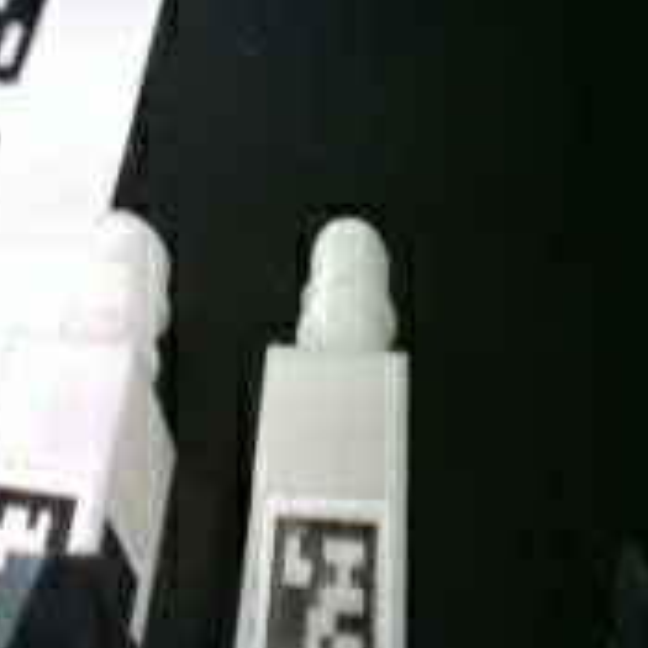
Assess if the point at (x=61, y=46) is at a larger distance from the camera than the point at (x=461, y=212).
Yes

Of the two, the point at (x=505, y=24) and the point at (x=294, y=646), which is closest to the camera?
point at (x=294, y=646)

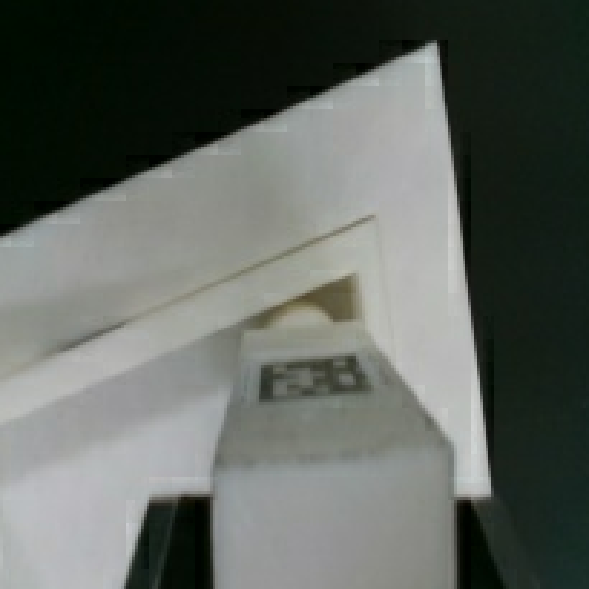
Assess if the point at (x=323, y=297) is at a larger distance from the camera than the point at (x=21, y=541).
No

Of the two, the point at (x=452, y=262) and the point at (x=530, y=110), which is closest to the camera?
point at (x=452, y=262)

